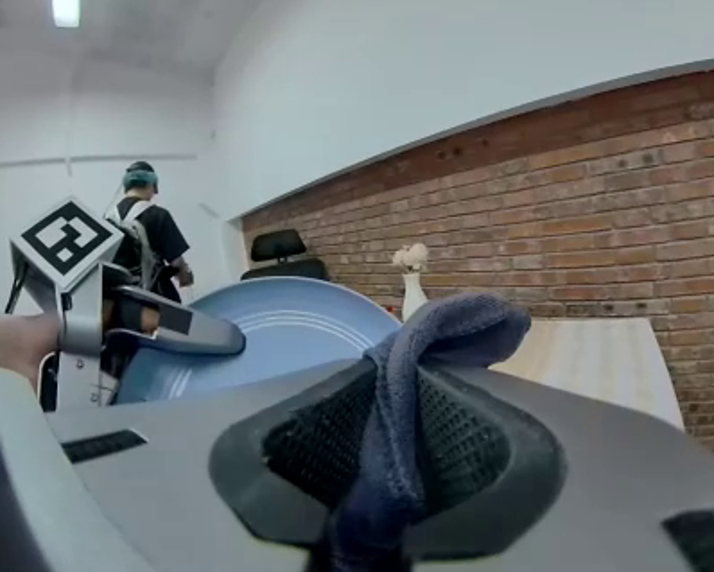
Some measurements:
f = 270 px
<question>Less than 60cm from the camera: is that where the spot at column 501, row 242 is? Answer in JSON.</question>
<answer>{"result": false}</answer>
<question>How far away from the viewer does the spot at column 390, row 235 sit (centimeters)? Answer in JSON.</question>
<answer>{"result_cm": 134.3}</answer>
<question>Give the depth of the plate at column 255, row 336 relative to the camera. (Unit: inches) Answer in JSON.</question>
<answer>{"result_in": 10.2}</answer>
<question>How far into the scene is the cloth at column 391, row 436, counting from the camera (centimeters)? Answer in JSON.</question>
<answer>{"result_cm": 10.6}</answer>
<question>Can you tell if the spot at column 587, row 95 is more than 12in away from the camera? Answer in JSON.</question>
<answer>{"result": true}</answer>
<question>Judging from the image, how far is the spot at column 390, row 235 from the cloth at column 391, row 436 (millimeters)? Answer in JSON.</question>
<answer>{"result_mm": 1285}</answer>
